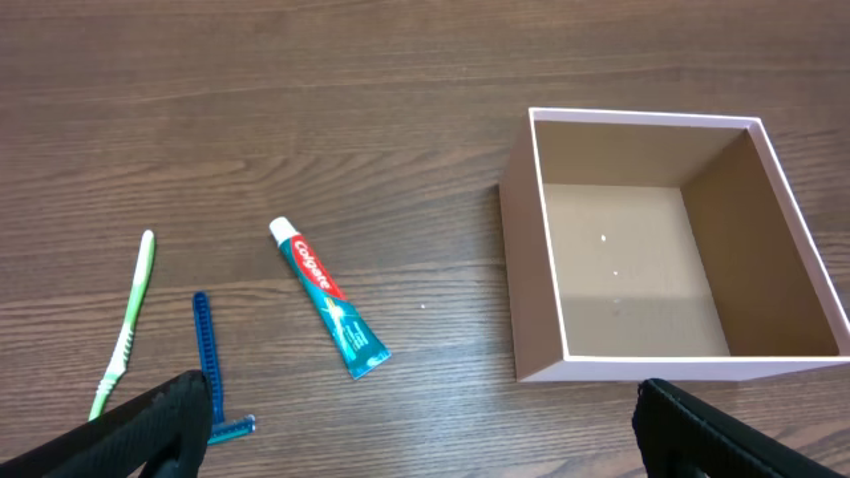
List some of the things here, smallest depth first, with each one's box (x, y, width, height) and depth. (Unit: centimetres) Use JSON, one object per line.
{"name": "green toothbrush", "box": [89, 230, 66, 191], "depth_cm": 31.4}
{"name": "teal toothpaste tube", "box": [270, 216, 120, 164], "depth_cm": 32.5}
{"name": "beige open box", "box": [499, 108, 351, 273], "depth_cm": 39.2}

